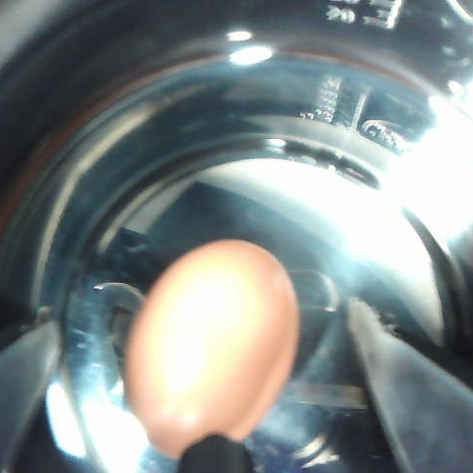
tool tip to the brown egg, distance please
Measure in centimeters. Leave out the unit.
4
